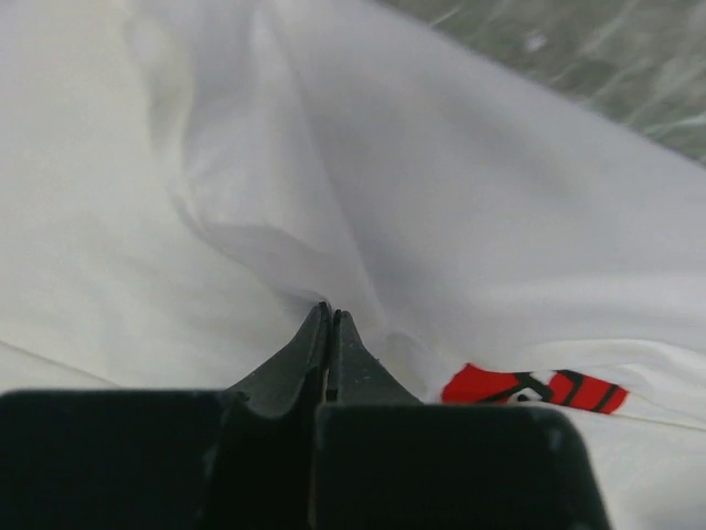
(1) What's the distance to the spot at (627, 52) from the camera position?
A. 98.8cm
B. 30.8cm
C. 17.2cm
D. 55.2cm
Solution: C.
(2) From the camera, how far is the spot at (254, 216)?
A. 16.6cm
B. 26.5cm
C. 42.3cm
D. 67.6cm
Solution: A.
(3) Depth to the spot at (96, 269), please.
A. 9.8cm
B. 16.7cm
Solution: B.
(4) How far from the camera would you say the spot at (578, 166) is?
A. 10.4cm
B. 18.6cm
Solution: B.
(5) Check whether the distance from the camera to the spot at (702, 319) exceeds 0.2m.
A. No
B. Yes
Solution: B.
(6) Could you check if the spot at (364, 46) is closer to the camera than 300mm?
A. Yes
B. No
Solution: A.
